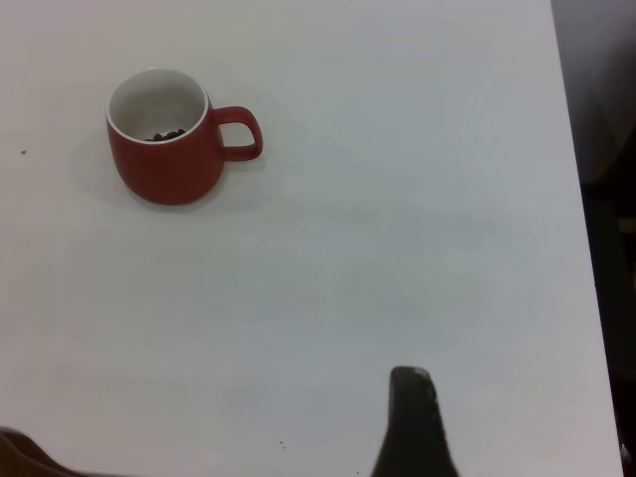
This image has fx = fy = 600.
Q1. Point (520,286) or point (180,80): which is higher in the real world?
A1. point (180,80)

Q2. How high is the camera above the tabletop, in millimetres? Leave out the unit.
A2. 461

